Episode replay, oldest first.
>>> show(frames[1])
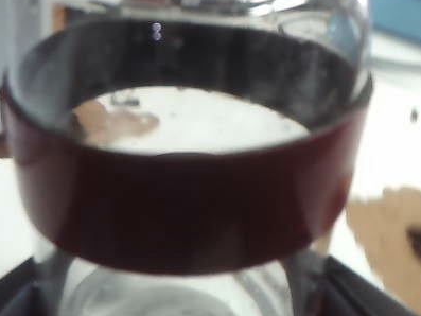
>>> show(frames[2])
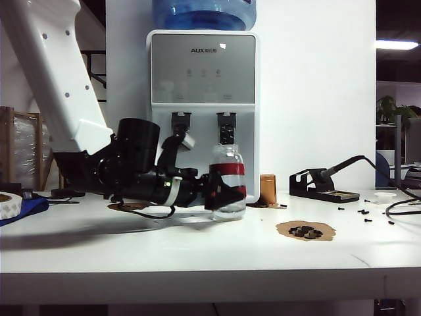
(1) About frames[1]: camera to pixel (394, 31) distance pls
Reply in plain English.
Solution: Relative to the camera, pixel (394, 31) sits at a depth of 43.9 cm.
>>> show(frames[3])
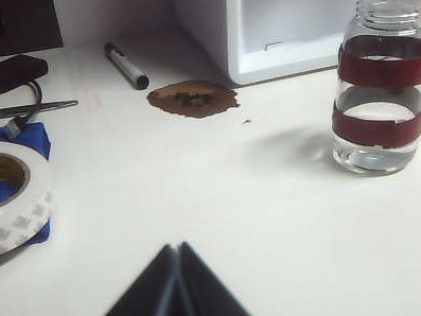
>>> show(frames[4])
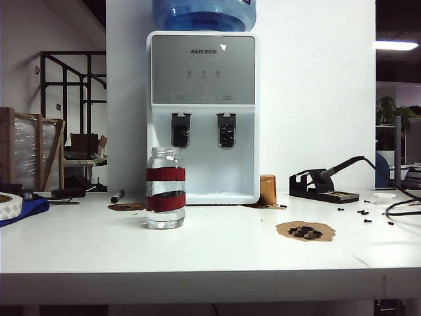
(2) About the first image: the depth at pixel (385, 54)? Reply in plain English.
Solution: The z-distance from the camera to pixel (385, 54) is 38.9 cm.
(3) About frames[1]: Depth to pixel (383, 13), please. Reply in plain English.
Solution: The camera sees pixel (383, 13) at a depth of 44.3 cm.
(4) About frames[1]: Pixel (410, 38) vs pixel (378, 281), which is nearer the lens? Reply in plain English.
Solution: When pixel (410, 38) and pixel (378, 281) are compared by distance to the camera, the closer is pixel (378, 281).
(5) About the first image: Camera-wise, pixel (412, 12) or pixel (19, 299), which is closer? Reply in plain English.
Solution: Depth-wise, of pixel (412, 12) and pixel (19, 299), the nearer is pixel (19, 299).
